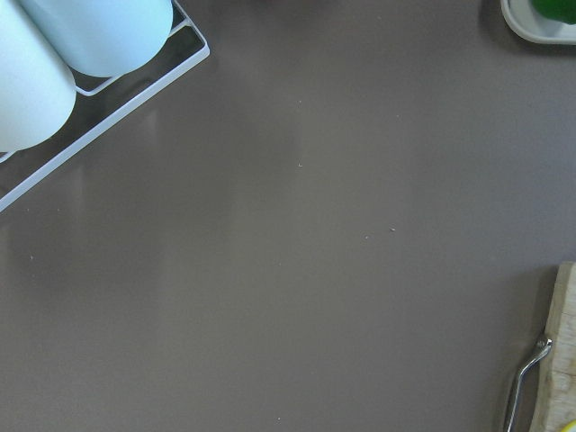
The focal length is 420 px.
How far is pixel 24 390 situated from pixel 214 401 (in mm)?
150

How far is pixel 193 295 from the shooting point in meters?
0.334

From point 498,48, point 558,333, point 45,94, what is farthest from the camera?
point 498,48

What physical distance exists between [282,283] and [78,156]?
0.193 metres

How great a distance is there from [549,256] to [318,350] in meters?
0.203

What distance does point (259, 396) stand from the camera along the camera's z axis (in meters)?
0.331

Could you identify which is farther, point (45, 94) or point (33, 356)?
point (33, 356)

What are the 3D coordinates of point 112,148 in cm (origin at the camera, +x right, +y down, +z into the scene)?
(-14.1, -5.6, 33.7)

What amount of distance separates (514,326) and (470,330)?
0.036m

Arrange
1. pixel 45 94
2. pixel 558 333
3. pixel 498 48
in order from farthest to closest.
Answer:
pixel 498 48
pixel 558 333
pixel 45 94

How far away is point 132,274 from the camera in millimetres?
333

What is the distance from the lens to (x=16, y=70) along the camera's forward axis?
209mm

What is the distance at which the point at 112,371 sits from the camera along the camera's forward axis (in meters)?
0.330

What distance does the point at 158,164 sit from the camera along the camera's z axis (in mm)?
337

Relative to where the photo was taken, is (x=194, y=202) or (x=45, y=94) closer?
(x=45, y=94)

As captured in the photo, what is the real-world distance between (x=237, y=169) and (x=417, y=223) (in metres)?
0.152

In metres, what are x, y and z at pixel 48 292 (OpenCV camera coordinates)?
(-0.191, 0.058, 0.332)

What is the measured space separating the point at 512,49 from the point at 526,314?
219mm

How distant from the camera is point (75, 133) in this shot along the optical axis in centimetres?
33.4

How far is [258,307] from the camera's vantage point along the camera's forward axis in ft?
1.096

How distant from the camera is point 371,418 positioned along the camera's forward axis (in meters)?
0.332

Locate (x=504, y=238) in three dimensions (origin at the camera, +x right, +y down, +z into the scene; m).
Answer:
(0.175, 0.016, 0.340)

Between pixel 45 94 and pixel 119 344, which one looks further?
pixel 119 344
